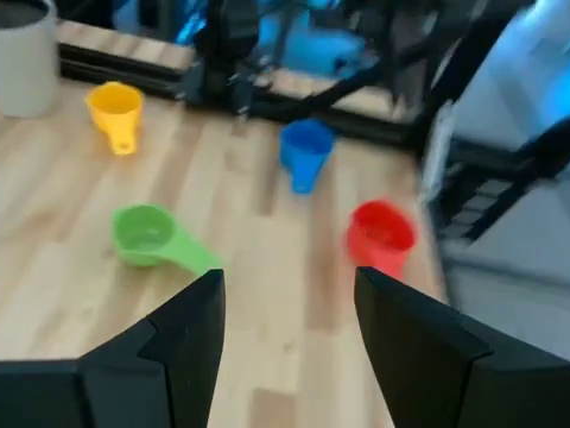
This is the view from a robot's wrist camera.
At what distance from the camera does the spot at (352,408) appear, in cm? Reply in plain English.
From the lens, the spot at (352,408) is about 39.1 cm away.
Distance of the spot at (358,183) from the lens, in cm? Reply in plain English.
The distance from the camera to the spot at (358,183) is 62.4 cm.
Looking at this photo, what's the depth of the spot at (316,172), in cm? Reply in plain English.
Measured from the camera, the spot at (316,172) is 56.0 cm away.
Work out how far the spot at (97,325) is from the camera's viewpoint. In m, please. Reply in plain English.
From the viewpoint of this photo, the spot at (97,325) is 0.380 m away.
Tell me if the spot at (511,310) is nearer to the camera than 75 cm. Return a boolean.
false
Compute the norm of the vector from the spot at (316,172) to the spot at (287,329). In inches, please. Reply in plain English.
A straight line from the spot at (316,172) to the spot at (287,329) would be 9.1 in long.
